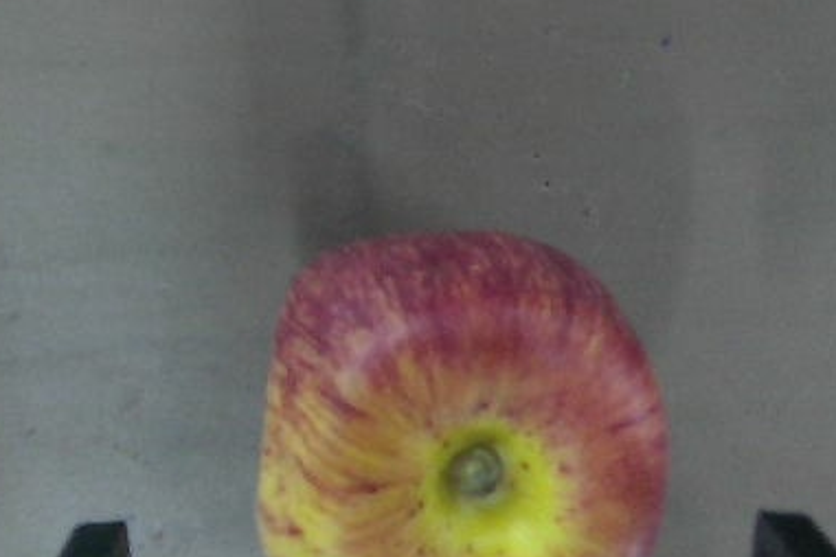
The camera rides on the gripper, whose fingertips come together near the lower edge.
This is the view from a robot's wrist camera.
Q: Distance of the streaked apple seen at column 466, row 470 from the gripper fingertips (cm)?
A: 1.9 centimeters
